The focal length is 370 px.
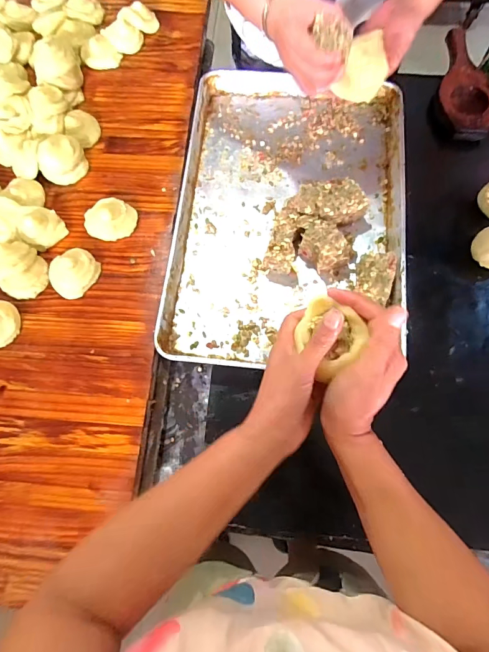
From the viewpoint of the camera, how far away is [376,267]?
2.032ft

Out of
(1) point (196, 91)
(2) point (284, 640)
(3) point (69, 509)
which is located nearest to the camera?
(2) point (284, 640)

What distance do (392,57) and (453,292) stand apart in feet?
1.287

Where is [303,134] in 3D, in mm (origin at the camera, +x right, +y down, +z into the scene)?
(121, -395, 763)

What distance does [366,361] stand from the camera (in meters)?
0.304

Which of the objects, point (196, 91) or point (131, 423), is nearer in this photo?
point (131, 423)

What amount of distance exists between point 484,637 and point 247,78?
0.944 m

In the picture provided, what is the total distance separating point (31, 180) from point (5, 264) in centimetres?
19.6

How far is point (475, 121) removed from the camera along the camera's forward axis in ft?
2.415

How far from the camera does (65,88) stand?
29.68 inches

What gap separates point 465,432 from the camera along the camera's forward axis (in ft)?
1.953

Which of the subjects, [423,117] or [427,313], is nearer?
[427,313]

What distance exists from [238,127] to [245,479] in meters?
0.712

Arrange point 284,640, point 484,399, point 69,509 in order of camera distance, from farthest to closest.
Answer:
point 484,399
point 69,509
point 284,640

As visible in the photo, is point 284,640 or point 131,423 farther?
point 131,423

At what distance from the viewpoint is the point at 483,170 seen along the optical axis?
0.946 m

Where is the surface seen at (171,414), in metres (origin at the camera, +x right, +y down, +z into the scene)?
(-0.124, 0.151, 0.629)

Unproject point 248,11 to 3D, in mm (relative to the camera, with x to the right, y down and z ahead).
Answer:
(6, -476, 561)

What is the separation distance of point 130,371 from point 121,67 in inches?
26.12

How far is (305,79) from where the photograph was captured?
0.554 m

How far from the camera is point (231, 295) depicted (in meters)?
0.671

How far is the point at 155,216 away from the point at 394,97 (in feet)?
1.737

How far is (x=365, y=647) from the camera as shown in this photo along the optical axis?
10.07 inches
